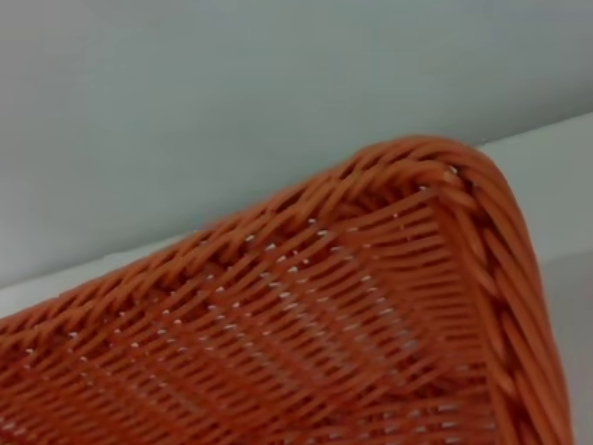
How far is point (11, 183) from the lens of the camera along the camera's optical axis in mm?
530

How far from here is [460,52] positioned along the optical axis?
0.383 meters

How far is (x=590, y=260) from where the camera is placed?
323 mm

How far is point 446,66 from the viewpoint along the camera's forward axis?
392mm

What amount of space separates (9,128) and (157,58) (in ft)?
0.383

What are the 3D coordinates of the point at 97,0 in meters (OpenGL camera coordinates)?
(-0.091, 0.102, -0.394)

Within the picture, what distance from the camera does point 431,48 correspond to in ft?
1.260

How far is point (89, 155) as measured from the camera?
493mm

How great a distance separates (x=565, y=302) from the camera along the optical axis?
1.046 feet

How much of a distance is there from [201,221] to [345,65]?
16.9 centimetres

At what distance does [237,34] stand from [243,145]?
0.080 meters

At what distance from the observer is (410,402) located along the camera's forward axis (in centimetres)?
32.5

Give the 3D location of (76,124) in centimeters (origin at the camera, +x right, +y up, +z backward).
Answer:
(-12.0, 5.4, -47.1)

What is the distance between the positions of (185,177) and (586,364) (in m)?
0.269

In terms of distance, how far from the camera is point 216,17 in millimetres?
390

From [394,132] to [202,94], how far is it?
10.0cm

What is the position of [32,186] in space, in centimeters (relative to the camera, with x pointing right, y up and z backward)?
(-16.0, 2.3, -52.8)

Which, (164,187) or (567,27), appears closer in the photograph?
(567,27)

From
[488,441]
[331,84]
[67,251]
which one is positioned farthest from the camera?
[67,251]

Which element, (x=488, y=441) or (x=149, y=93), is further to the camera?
(x=149, y=93)

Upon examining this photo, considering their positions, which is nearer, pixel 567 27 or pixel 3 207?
pixel 567 27

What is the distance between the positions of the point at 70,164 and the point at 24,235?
10.0 cm

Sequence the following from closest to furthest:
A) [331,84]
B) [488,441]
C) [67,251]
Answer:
[488,441], [331,84], [67,251]
